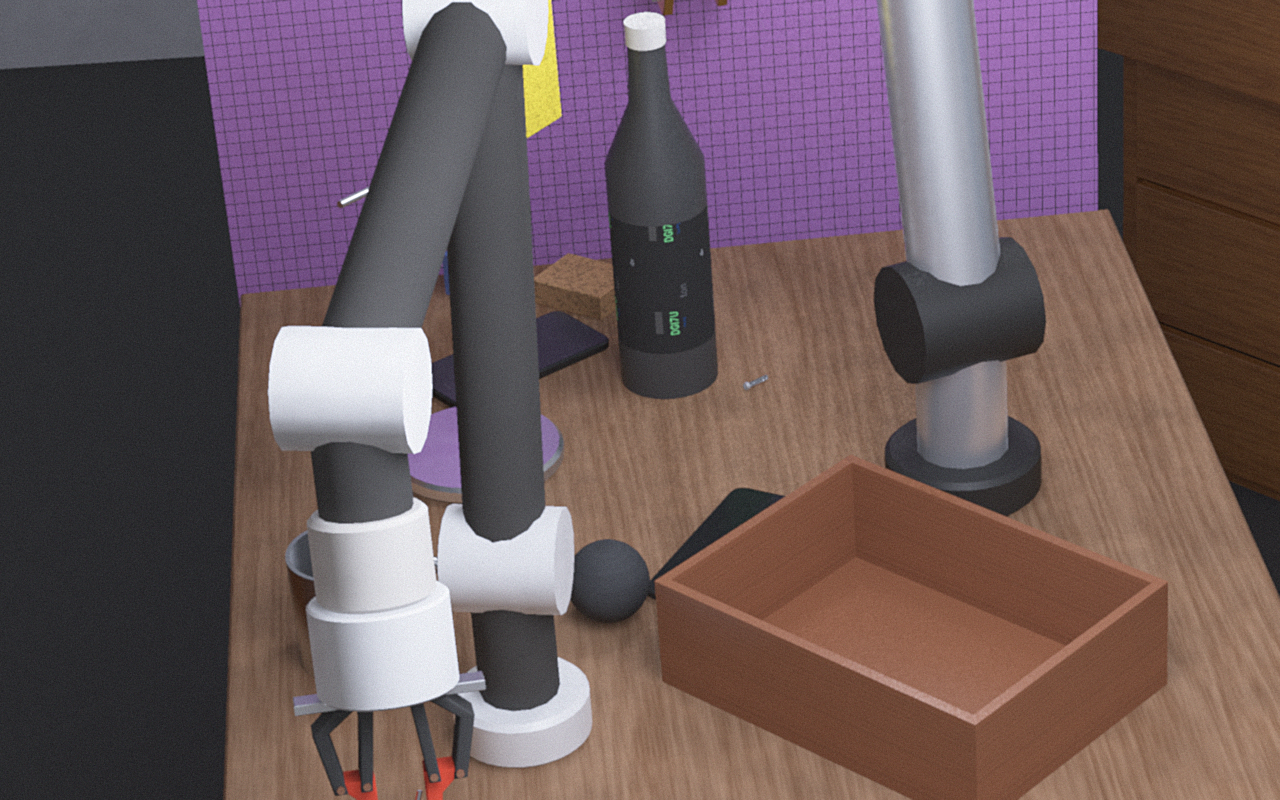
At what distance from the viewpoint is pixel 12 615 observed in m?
3.710

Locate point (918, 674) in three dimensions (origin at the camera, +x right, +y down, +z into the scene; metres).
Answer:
(0.187, 0.185, 2.371)

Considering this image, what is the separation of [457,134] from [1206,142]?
167.9cm

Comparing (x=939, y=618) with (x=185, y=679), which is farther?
(x=185, y=679)

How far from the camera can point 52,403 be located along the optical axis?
4099 millimetres

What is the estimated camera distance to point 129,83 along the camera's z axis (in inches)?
191.55

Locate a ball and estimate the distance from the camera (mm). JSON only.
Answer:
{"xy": [609, 581], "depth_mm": 2419}

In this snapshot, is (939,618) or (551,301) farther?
(551,301)

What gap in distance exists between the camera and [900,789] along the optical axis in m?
2.260

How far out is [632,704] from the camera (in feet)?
7.771

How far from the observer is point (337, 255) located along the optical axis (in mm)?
3023

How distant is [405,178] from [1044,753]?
0.576 m

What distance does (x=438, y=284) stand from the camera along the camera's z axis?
9.546ft

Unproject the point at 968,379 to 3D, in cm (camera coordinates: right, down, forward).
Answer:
(23.3, -1.5, 249.9)

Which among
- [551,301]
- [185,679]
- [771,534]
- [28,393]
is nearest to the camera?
[771,534]

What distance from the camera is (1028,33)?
2.973 m

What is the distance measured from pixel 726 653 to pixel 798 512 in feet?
0.489

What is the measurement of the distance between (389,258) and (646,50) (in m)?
0.653

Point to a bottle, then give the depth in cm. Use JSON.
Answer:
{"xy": [659, 231], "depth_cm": 264.8}
